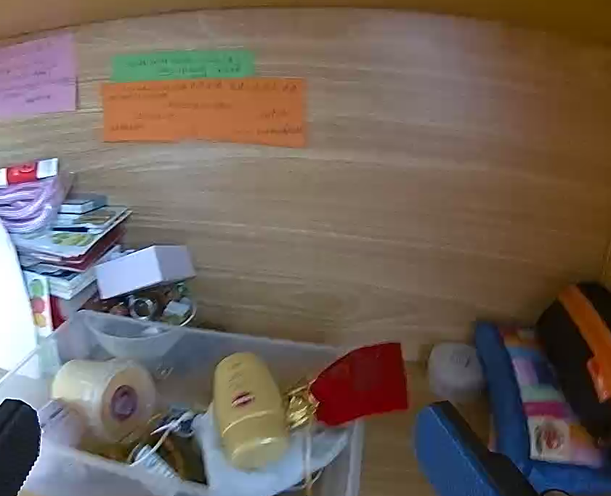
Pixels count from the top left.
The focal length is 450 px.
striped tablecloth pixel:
Not visible.
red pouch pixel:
(363,383)
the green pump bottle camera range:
No green pump bottle in view.
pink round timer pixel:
No pink round timer visible.
